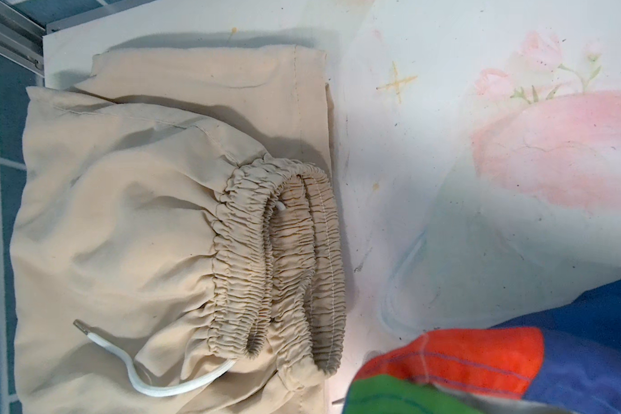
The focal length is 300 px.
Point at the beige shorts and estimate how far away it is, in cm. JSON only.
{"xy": [175, 247], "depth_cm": 20.4}
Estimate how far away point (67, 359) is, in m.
0.243
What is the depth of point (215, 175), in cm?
19.9
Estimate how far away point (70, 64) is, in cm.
28.7
